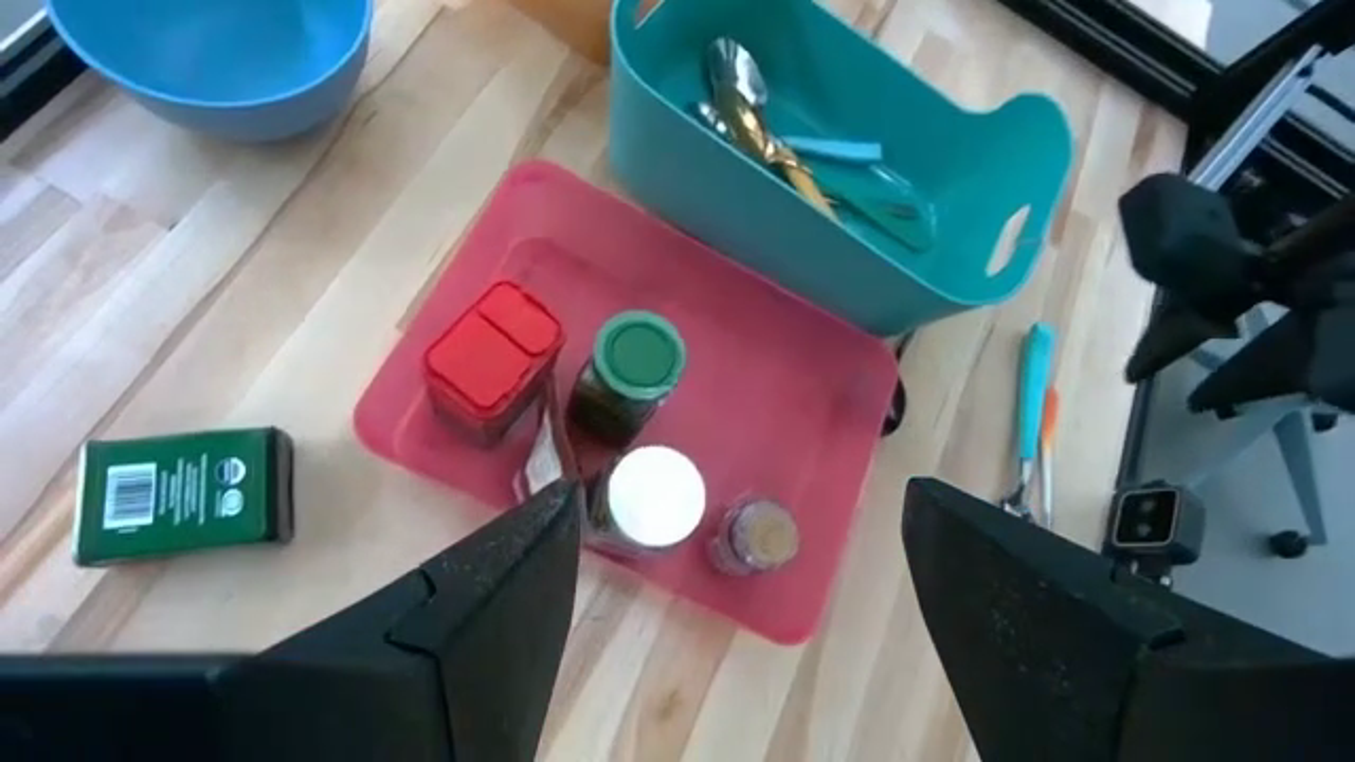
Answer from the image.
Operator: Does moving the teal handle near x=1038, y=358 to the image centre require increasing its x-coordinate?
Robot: no
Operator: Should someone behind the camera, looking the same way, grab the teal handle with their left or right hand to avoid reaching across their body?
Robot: right
